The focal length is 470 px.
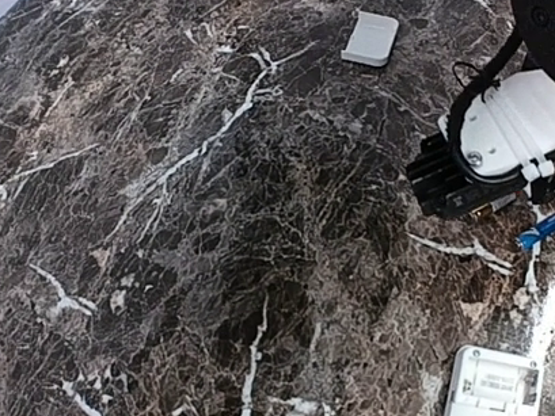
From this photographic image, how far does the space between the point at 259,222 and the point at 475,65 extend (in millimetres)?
220

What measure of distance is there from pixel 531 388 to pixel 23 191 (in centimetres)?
38.5

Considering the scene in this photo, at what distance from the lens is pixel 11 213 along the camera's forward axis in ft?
1.089

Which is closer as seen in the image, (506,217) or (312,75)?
(506,217)

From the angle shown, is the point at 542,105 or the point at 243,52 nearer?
the point at 542,105

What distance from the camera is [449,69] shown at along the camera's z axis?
34.7 cm

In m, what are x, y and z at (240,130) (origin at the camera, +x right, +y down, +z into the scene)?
(-0.027, -0.057, 0.338)

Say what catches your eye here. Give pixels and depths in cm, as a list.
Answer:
- blue battery (539, 228): 27.4 cm
- small white cover plate (371, 38): 36.3 cm

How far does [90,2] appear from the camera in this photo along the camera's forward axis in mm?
451

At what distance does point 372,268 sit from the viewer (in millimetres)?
278

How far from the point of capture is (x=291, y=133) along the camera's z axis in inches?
13.06

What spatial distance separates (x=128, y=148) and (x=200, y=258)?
113 millimetres

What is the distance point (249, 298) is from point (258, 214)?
57 millimetres

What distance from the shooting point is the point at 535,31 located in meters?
0.111

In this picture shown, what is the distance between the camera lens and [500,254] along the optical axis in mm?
272

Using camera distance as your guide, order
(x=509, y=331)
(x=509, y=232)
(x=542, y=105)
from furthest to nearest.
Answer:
(x=509, y=232) → (x=509, y=331) → (x=542, y=105)

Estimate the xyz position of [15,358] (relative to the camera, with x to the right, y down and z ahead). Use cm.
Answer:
(-18.4, 9.9, 27.6)

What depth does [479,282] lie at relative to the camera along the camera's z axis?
26.6 centimetres
